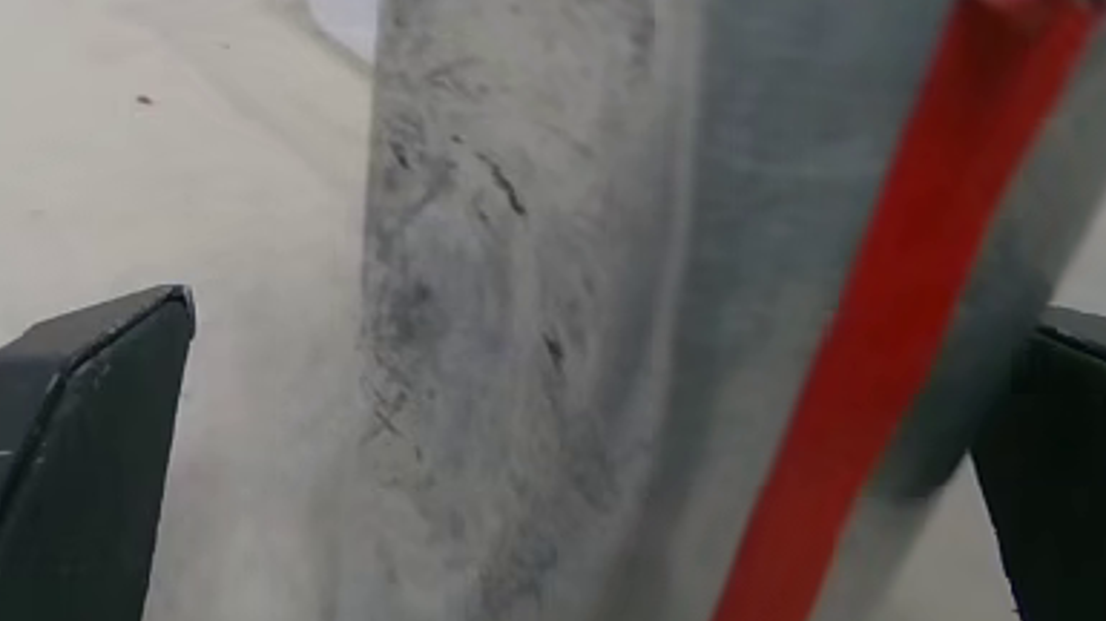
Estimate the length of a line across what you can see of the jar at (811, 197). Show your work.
Physical size: about 4.6 cm
Edge pixels: (372, 136), (1080, 235)
Size in the image = sqrt((1080 - 372)^2 + (235 - 136)^2) = 715 px
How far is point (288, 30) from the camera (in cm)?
24.6
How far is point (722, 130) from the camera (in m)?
0.06
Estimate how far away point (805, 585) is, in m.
0.08
